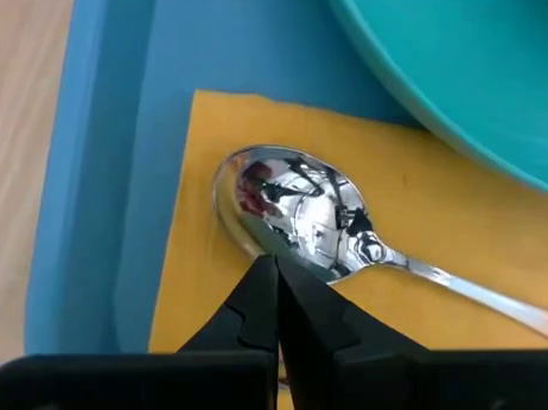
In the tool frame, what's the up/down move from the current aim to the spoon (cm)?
1.3 centimeters up

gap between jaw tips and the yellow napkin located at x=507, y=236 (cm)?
9.8 centimeters

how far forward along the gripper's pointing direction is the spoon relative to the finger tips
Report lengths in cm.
1.6 centimeters

